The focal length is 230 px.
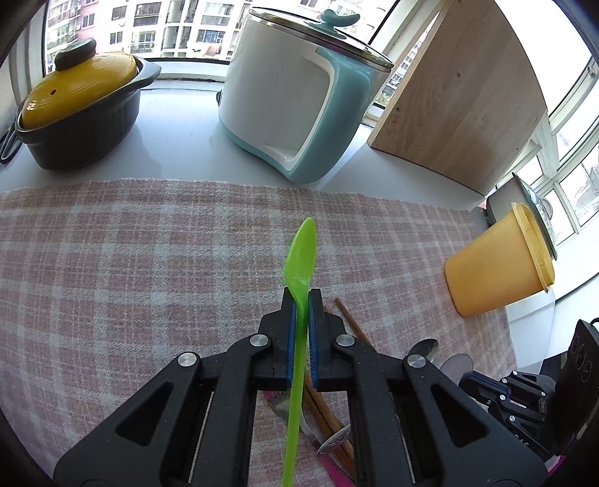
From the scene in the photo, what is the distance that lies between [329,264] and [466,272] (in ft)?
0.609

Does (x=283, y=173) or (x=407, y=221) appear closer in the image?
(x=283, y=173)

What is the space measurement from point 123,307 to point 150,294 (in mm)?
24

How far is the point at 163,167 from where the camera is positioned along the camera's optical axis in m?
0.190

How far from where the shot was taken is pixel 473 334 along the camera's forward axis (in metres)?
0.239

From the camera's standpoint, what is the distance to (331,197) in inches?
9.84

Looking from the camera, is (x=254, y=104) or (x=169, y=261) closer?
(x=169, y=261)

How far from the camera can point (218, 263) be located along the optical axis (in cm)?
16.7

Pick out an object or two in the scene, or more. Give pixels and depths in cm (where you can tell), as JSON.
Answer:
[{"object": "wooden board", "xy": [461, 97], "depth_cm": 28.5}, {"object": "cloth", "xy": [150, 262], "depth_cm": 14.5}, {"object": "yellow lid", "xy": [79, 105]}, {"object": "green plastic spoon", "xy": [301, 247], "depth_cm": 11.1}]

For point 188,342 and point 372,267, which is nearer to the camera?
point 188,342

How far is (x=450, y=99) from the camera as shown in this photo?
0.948ft

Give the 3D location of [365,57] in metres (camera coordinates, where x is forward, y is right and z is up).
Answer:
(0.140, 0.053, 0.145)

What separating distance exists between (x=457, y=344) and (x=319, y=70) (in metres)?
0.331

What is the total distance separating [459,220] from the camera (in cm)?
36.9

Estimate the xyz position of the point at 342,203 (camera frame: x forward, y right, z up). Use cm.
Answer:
(25.0, 4.7, 3.6)

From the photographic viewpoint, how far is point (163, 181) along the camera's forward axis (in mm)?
180

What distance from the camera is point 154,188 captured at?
17.2 cm

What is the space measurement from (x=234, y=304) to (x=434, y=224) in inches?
12.16
